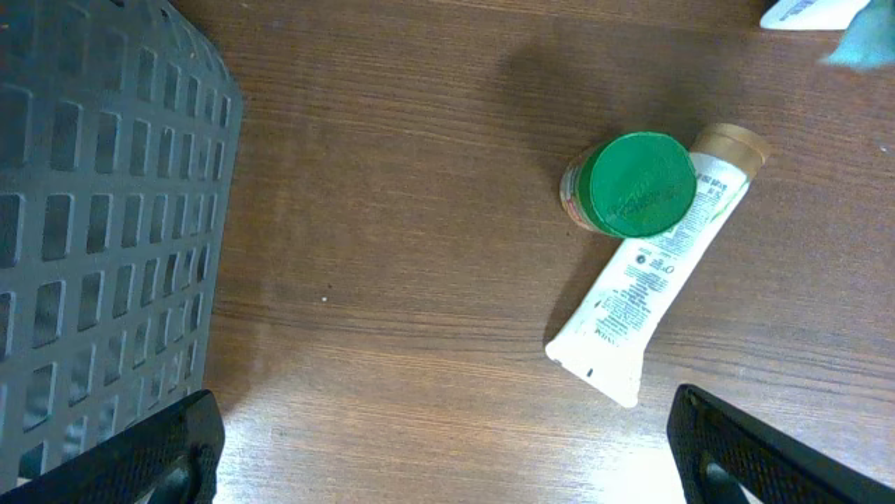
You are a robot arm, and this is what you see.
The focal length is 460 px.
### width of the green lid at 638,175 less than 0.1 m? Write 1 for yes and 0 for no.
1

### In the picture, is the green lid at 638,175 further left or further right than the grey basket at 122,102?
Right.

